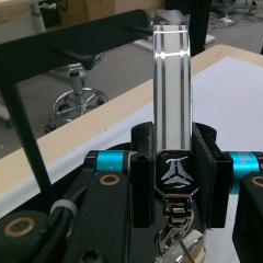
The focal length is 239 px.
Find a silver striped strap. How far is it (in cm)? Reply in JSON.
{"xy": [173, 82], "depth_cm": 9.8}
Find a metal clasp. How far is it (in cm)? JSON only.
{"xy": [173, 230], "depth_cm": 8.9}
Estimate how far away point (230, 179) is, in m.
0.076
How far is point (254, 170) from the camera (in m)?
0.077
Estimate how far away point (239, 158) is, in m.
0.079
